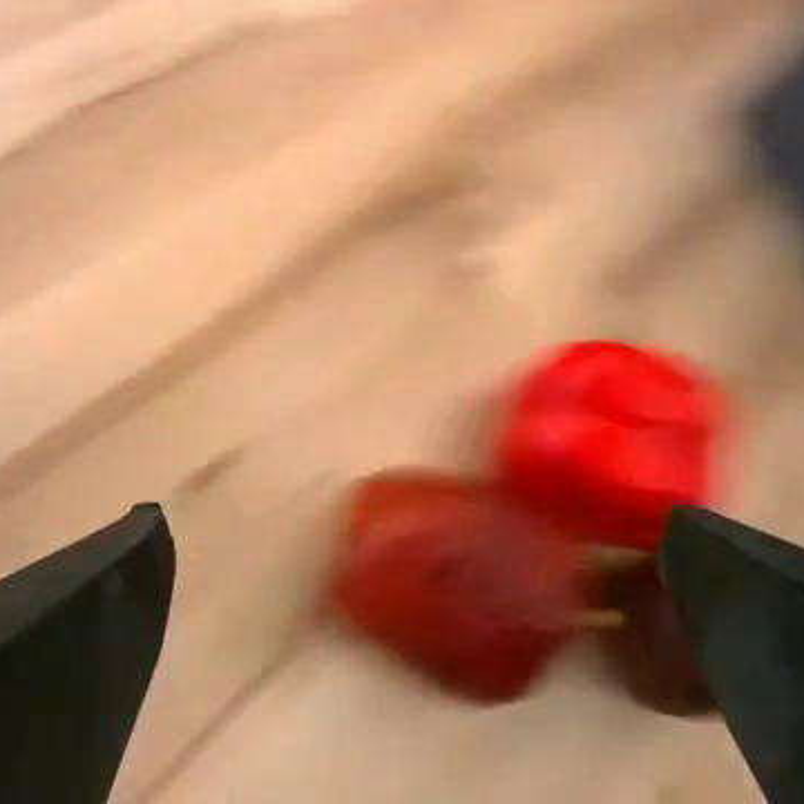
**open gripper how much for the red pepper at (x=615, y=414)? Round it.**
3 inches

